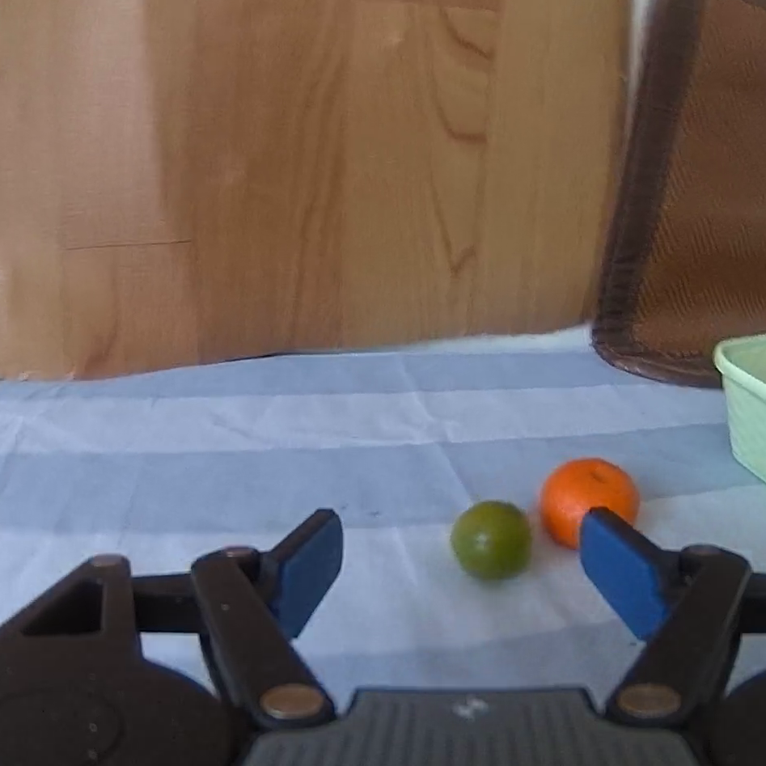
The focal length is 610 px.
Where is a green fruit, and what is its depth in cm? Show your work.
Position in the image: (493, 534)
Opposite edges: (450, 540), (531, 540)
Span in the image = 531 - 450 = 81 px
Real span ≈ 2.8 cm
Distance = focal length · real span / span in the image = 610 · 2.8 / 81 = 21.1 cm
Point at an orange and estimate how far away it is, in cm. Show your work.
Position in the image: (578, 487)
Opposite edges: (541, 517), (633, 480)
Span in the image = √((633 - 541)² + (517 - 480)²) = 99 px
Real span ≈ 3.8 cm
Distance = focal length · real span / span in the image = 610 · 3.8 / 99 = 23.4 cm
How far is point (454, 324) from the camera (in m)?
0.41
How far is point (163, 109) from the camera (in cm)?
28.6
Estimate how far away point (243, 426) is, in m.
0.29
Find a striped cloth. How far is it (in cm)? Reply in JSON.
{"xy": [12, 519], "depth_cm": 19.1}
